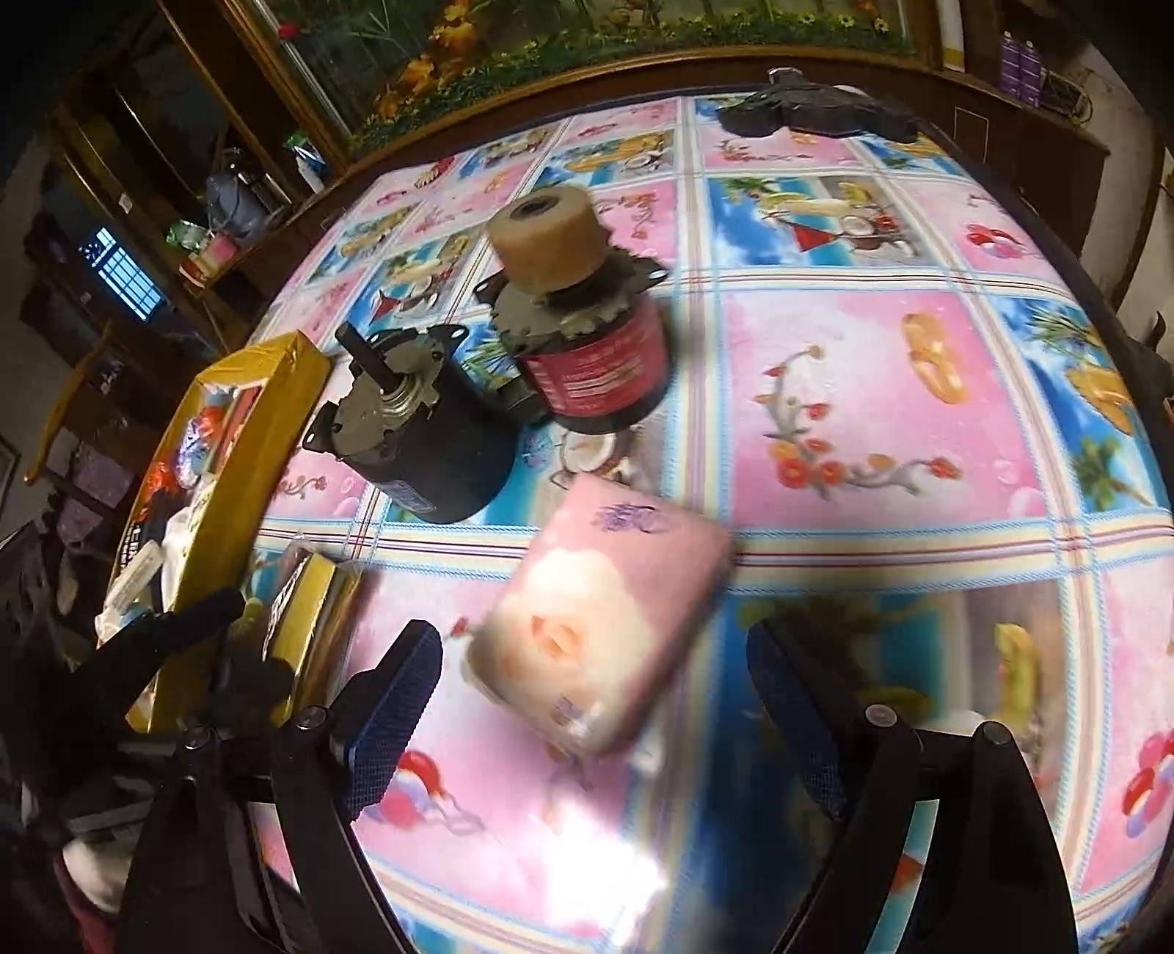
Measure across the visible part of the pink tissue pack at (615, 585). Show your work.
Physical size ~ 7.5 cm
Edge pixels: (527, 721), (670, 502)
Apparent size = sqrt((670 - 527)**2 + (721 - 502)**2) = 262 px
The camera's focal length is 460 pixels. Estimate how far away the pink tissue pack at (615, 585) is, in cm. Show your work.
Depth = focal length * physical size / apparent size = 460 * 7.5 / 262 = 13.2 cm
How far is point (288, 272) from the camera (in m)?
1.226
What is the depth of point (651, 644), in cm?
11.5
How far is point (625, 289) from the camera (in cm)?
13.5
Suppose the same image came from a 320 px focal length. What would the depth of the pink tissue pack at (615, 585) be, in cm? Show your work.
Depth = focal length * physical size / apparent size = 320 * 7.5 / 262 = 9.2 cm
